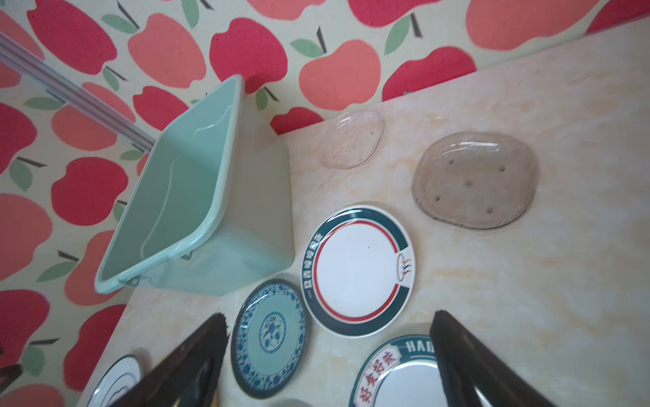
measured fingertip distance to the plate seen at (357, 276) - 10.5 inches.
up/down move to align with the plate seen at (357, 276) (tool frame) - 6.8 inches down.
